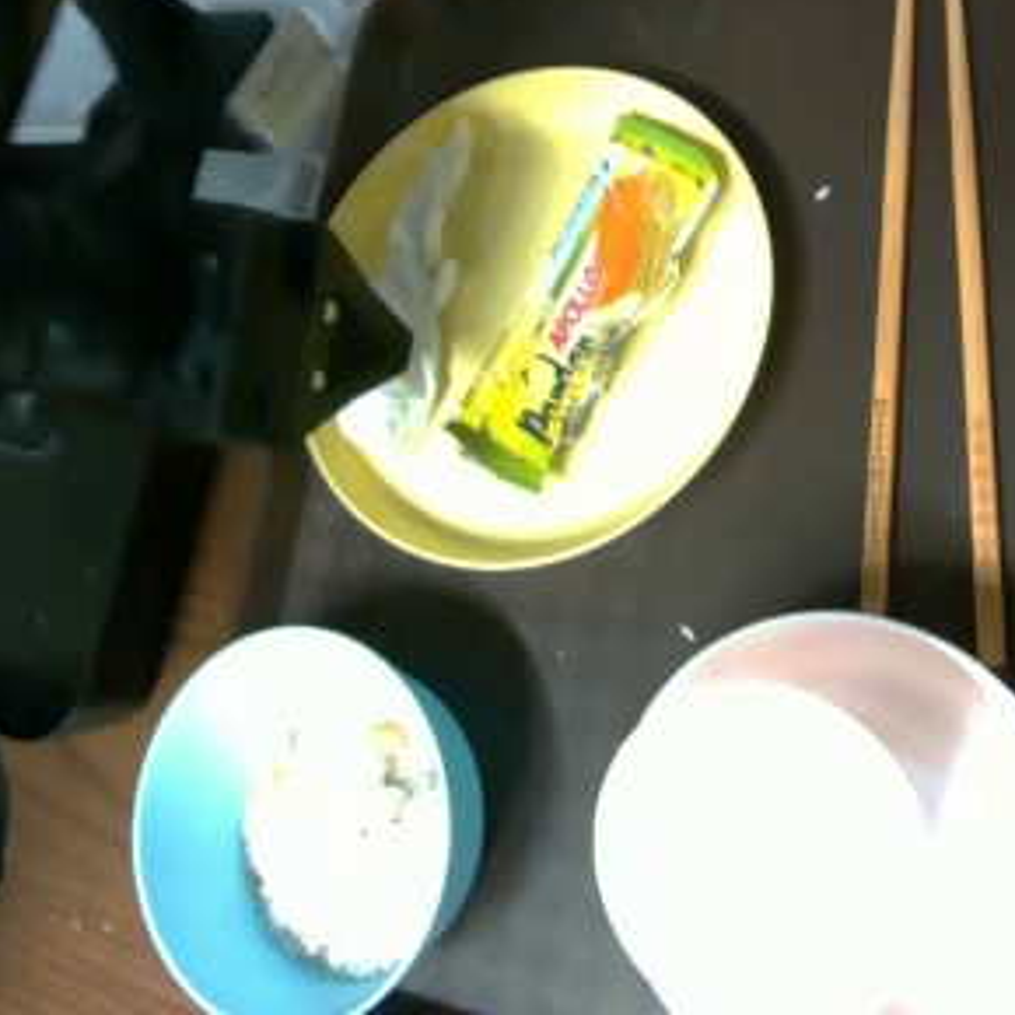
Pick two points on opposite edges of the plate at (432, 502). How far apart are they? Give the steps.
True size ≈ 18.2 cm
Edge pixels: (519, 566), (573, 69)
Apparent size = sqrt((573 - 519)^2 + (566 - 69)^2) = 500 px
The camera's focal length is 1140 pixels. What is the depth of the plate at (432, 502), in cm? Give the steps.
Distance from the camera = focal length * true size / apparent size = 1140 * 18.2 / 500 = 41.5 cm
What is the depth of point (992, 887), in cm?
28.2
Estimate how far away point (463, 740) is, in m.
0.370
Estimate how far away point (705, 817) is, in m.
0.275
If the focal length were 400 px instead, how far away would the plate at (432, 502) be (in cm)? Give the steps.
Distance from the camera = focal length * true size / apparent size = 400 * 18.2 / 500 = 14.6 cm
